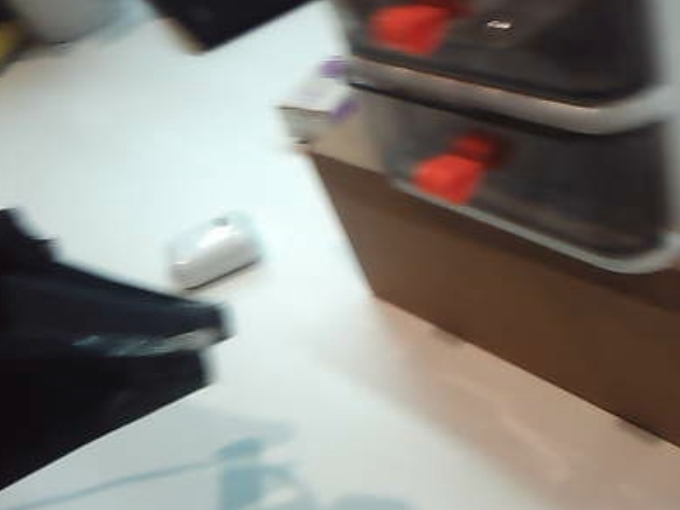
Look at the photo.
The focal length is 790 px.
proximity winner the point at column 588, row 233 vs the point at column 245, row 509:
The point at column 588, row 233.
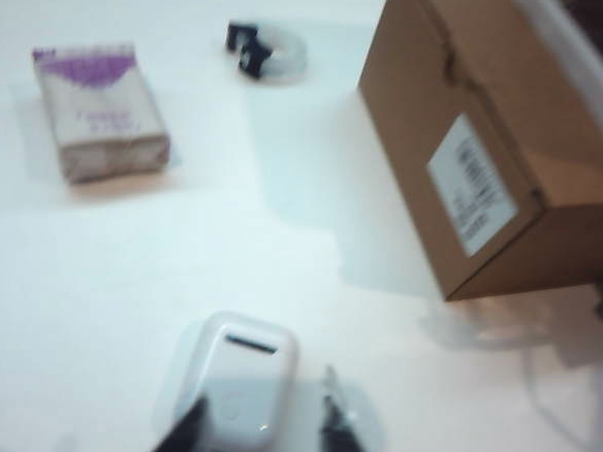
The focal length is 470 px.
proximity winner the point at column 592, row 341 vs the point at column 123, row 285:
The point at column 123, row 285.
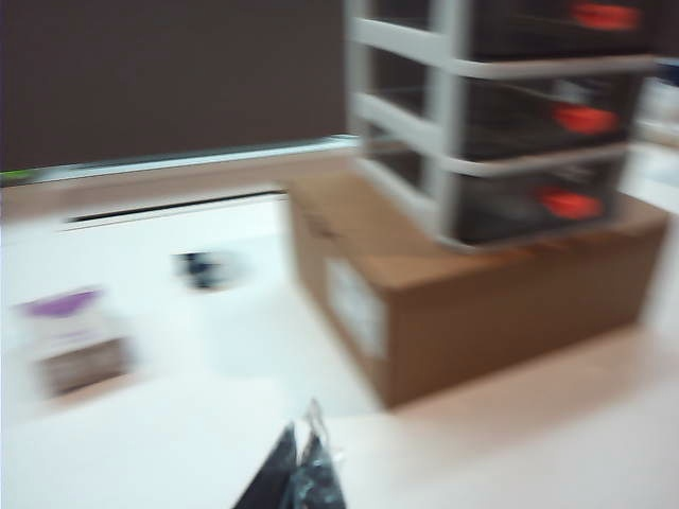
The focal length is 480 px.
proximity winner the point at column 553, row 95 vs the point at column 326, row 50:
The point at column 553, row 95.
